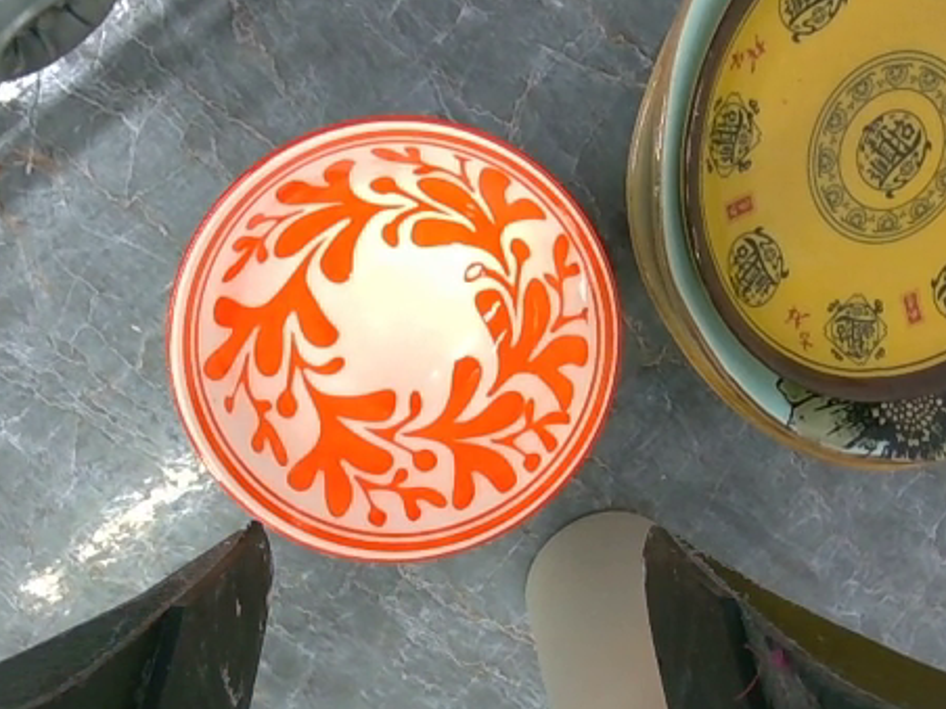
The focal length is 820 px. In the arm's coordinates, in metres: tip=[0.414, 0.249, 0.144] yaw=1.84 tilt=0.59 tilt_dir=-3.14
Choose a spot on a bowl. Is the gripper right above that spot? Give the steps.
Bowl: at (394, 308)
Spot straight below the gripper: (395, 397)
Gap right in the image: about 0.000 m
Gap up in the image: about 0.027 m
Image right, in the arm's axes = (cos(yaw), sin(yaw)) = (cos(1.84), sin(1.84)) = (-0.266, 0.964)
Image up, in the arm's axes = (-sin(yaw), cos(yaw)) = (-0.964, -0.266)
Move = gap right * image right + gap up * image up = 0.000 * (-0.266, 0.964) + 0.027 * (-0.964, -0.266) = (-0.026, -0.007) m
New position = tip + move = (0.414, 0.249) + (-0.026, -0.007) = (0.388, 0.242) m
Distance to move = sqrt((-0.026)^2 + (-0.007)^2) = 0.027 m
Lined up (within 0.02 m)? 0.027 >= 0.02, so no
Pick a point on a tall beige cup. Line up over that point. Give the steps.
Tall beige cup: at (584, 580)
Spot straight below the gripper: (395, 397)
Gap right in the image: about 0.055 m
Gap up in the image: about -0.056 m
Image right, in the arm's axes = (cos(yaw), sin(yaw)) = (cos(1.84), sin(1.84)) = (-0.266, 0.964)
Image up, in the arm's axes = (-sin(yaw), cos(yaw)) = (-0.964, -0.266)
Move = gap right * image right + gap up * image up = 0.055 * (-0.266, 0.964) + (-0.056) * (-0.964, -0.266) = (0.039, 0.068) m
New position = tip + move = (0.414, 0.249) + (0.039, 0.068) = (0.453, 0.317) m
Distance to move = sqrt(0.039^2 + 0.068^2) = 0.078 m
Lined up before moving (within 0.02 m)? 0.078 >= 0.02, so no
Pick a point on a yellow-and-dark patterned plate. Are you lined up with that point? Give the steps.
Yellow-and-dark patterned plate: at (911, 172)
Spot straight below the gripper: (395, 397)
Gap right in the image: about 0.157 m
Gap up in the image: about 0.067 m
Image right, in the arm's axes = (cos(yaw), sin(yaw)) = (cos(1.84), sin(1.84)) = (-0.266, 0.964)
Image up, in the arm's axes = (-sin(yaw), cos(yaw)) = (-0.964, -0.266)
Move = gap right * image right + gap up * image up = 0.157 * (-0.266, 0.964) + 0.067 * (-0.964, -0.266) = (-0.106, 0.134) m
New position = tip + move = (0.414, 0.249) + (-0.106, 0.134) = (0.308, 0.383) m
Distance to move = sqrt((-0.106)^2 + 0.134^2) = 0.171 m
Lined up (within 0.02 m)? 0.171 >= 0.02, so no
